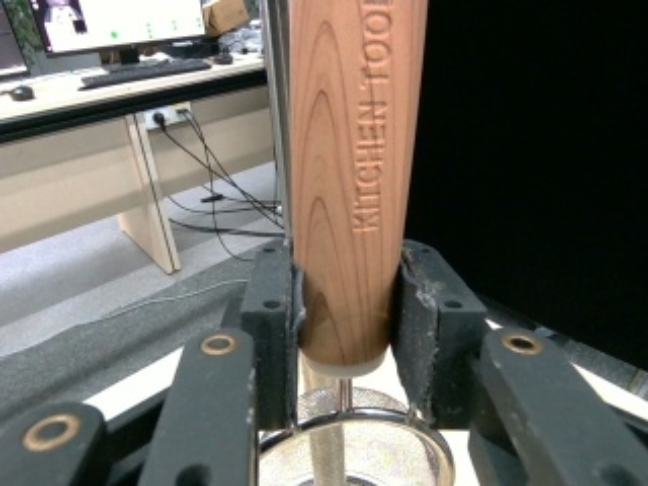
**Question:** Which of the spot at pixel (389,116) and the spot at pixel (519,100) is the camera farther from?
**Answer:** spot at pixel (519,100)

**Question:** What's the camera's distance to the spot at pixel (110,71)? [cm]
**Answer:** 160

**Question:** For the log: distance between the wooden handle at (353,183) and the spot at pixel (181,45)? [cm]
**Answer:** 198

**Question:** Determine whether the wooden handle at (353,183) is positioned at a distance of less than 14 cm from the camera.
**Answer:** yes

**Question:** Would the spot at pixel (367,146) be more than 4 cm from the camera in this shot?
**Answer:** yes

